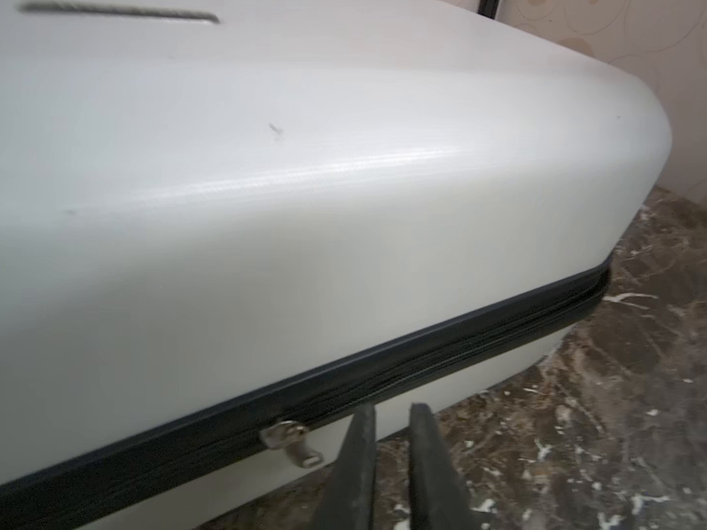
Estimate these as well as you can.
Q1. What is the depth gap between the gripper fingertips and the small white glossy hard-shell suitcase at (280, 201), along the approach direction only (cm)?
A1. 1.3 cm

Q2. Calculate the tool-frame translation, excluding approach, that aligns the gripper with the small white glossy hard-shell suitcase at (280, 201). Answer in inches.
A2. Left: 1.1 in, up: 2.3 in

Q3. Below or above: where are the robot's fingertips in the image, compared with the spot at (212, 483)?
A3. Above

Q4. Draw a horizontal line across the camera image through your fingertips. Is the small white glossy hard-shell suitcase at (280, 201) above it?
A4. Yes

